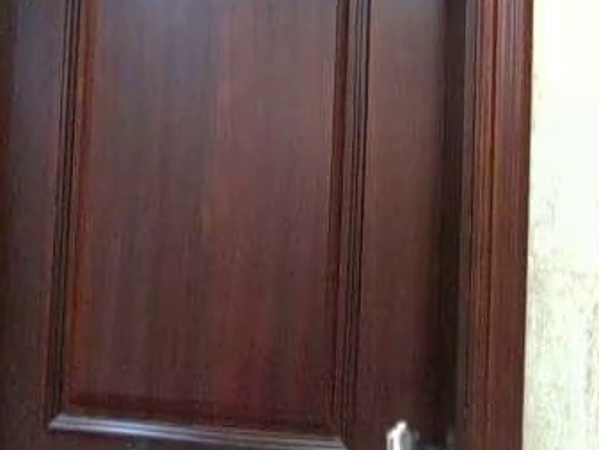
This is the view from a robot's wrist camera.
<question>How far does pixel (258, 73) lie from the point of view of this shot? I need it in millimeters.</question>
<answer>838 mm.</answer>
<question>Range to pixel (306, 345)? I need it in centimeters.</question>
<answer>80.8 cm.</answer>
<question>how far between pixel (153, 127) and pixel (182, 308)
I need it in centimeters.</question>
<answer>20.1 cm.</answer>
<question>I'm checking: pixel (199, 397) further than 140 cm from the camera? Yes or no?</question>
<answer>No.</answer>
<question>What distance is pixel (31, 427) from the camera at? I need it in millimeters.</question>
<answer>789 mm.</answer>
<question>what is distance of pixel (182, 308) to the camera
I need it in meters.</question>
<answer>0.810 m.</answer>
